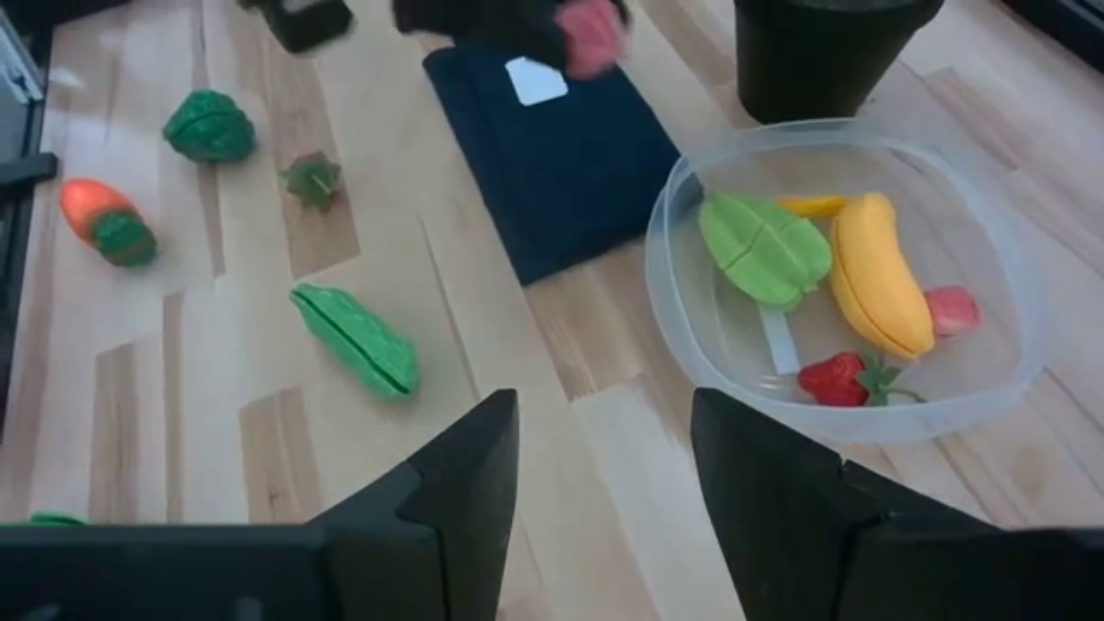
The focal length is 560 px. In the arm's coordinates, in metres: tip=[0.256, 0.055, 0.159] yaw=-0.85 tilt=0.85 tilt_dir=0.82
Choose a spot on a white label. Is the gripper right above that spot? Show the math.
White label: pixel (537, 81)
Going straight down, the gripper lands at: (618, 529)
Offset right in the image ≈ -0.042 m
Offset up in the image ≈ 0.306 m
Image right, in the arm's axes = (cos(yaw), sin(yaw)) = (cos(-0.85), sin(-0.85)) = (0.660, -0.751)
Image up, in the arm's axes = (-sin(yaw), cos(yaw)) = (0.751, 0.660)
Move = offset right * image right + offset up * image up = -0.042 * (0.660, -0.751) + 0.306 * (0.751, 0.660) = (0.202, 0.234) m
Goal = tip + move = (0.256, 0.055) + (0.202, 0.234) = (0.458, 0.289) m
Distance to move = sqrt(0.202^2 + 0.234^2) = 0.309 m
Lined up (within 0.02 m)? 0.309 >= 0.02, so no
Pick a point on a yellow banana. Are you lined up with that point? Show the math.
Yellow banana: pixel (880, 275)
Going straight down, the gripper lands at: (618, 529)
Offset right in the image ≈ 0.137 m
Offset up in the image ≈ 0.113 m
Image right, in the arm's axes = (cos(yaw), sin(yaw)) = (cos(-0.85), sin(-0.85)) = (0.660, -0.751)
Image up, in the arm's axes = (-sin(yaw), cos(yaw)) = (0.751, 0.660)
Move = offset right * image right + offset up * image up = 0.137 * (0.660, -0.751) + 0.113 * (0.751, 0.660) = (0.175, -0.028) m
Goal = tip + move = (0.256, 0.055) + (0.175, -0.028) = (0.431, 0.027) m
Distance to move = sqrt(0.175^2 + (-0.028)^2) = 0.177 m
Lined up (within 0.02 m)? 0.177 >= 0.02, so no
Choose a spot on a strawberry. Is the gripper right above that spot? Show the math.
Strawberry: pixel (835, 375)
Going straight down, the gripper lands at: (618, 529)
Offset right in the image ≈ 0.105 m
Offset up in the image ≈ 0.063 m
Image right, in the arm's axes = (cos(yaw), sin(yaw)) = (cos(-0.85), sin(-0.85)) = (0.660, -0.751)
Image up, in the arm's axes = (-sin(yaw), cos(yaw)) = (0.751, 0.660)
Move = offset right * image right + offset up * image up = 0.105 * (0.660, -0.751) + 0.063 * (0.751, 0.660) = (0.117, -0.037) m
Goal = tip + move = (0.256, 0.055) + (0.117, -0.037) = (0.373, 0.018) m
Distance to move = sqrt(0.117^2 + (-0.037)^2) = 0.123 m
Lined up (within 0.02 m)? 0.123 >= 0.02, so no
